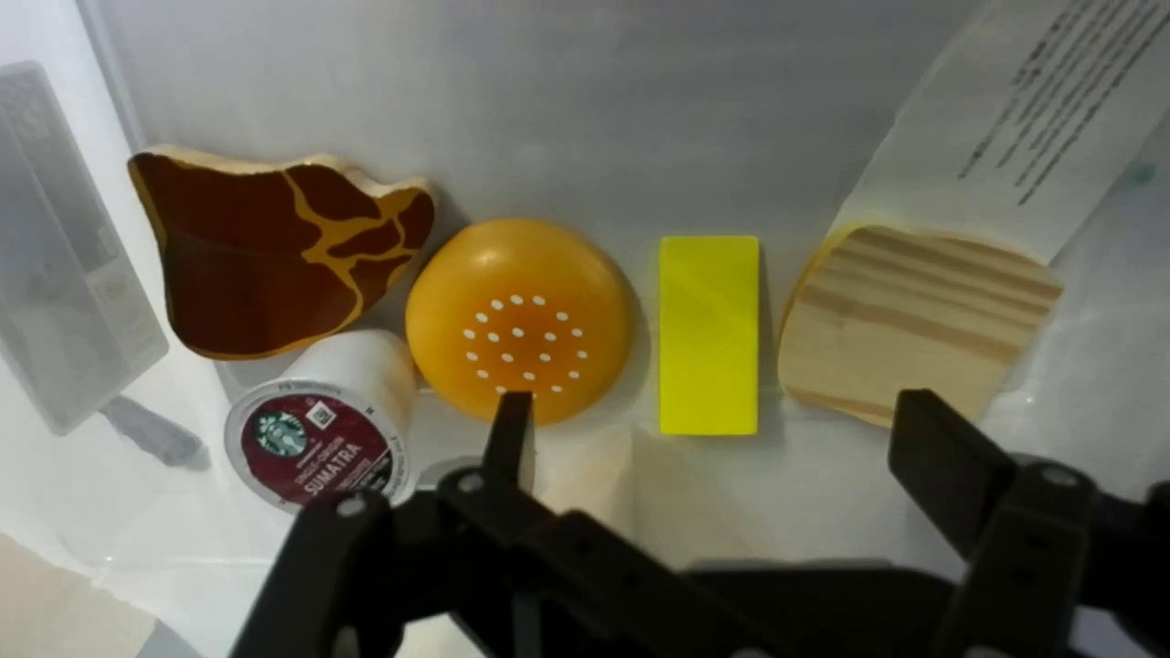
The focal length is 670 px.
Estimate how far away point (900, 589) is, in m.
0.09
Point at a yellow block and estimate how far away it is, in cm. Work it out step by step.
Location: (708, 266)
Opposite edges: (709, 237), (709, 435)
Size in pixels = 435 - 237 = 198 px
Physical size ~ 6.2 cm
Distance = focal length * physical size / size in pixels = 670 * 6.2 / 198 = 21.0 cm
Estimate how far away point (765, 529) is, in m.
0.26
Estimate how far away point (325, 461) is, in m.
0.19
